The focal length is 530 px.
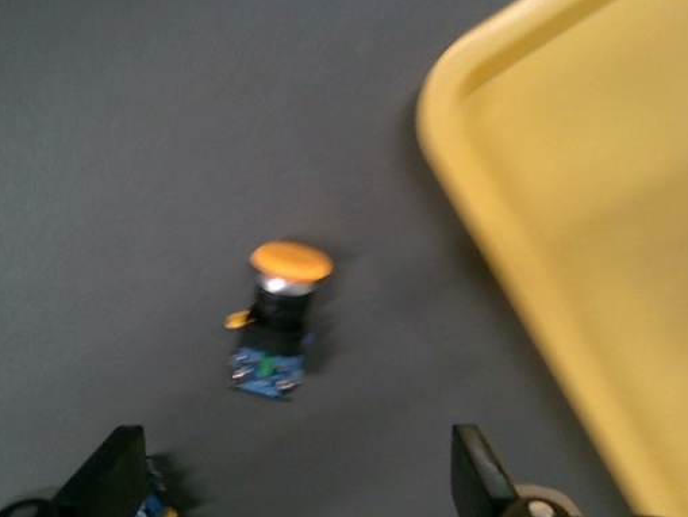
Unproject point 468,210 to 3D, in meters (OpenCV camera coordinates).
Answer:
(0.057, -0.022, 0.245)

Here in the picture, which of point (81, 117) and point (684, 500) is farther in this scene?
point (684, 500)

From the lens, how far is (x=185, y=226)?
0.279 metres

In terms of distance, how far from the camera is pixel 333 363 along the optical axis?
0.980 ft

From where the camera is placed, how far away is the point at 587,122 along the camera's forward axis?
26.6cm

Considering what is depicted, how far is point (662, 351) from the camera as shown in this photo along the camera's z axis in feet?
0.971

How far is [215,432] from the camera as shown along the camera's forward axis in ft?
1.010

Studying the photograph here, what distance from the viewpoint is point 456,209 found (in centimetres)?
27.9

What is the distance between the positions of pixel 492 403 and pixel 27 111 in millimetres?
300

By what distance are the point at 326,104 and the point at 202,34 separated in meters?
0.071

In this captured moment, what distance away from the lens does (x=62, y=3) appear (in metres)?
0.252

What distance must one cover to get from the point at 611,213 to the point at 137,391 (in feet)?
0.921

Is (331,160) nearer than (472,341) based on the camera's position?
Yes

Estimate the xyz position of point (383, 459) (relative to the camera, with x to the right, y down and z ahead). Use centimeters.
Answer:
(2.3, 12.0, 31.3)

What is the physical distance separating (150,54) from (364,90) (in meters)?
0.109

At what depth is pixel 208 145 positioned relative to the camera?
0.270 m

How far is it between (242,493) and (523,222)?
0.229 metres

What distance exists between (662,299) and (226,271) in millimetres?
238

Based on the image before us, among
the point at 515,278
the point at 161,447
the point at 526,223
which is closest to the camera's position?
the point at 515,278

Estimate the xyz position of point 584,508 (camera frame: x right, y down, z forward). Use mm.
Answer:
(146, 152, 322)

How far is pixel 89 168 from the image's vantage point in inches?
10.68

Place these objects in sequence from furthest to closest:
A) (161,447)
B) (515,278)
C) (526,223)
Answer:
(161,447), (526,223), (515,278)

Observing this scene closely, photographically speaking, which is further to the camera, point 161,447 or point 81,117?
point 161,447
